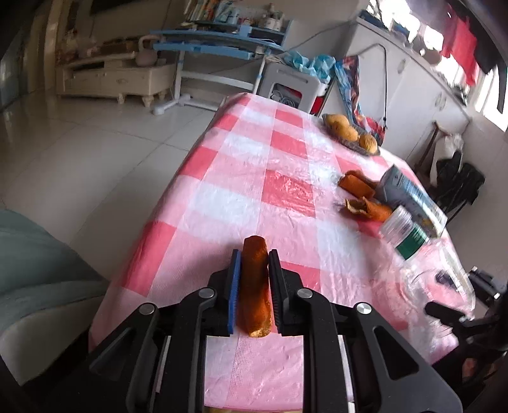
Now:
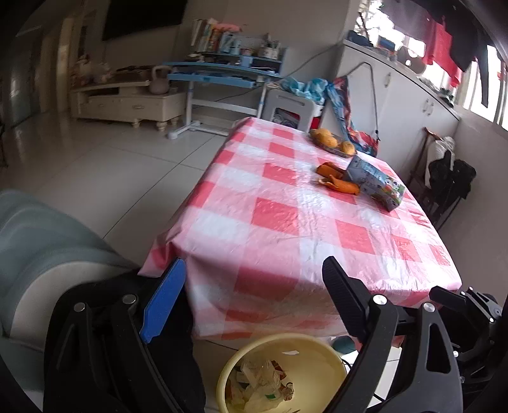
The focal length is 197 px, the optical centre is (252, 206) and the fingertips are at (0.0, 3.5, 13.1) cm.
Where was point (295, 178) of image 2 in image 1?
[311, 198]
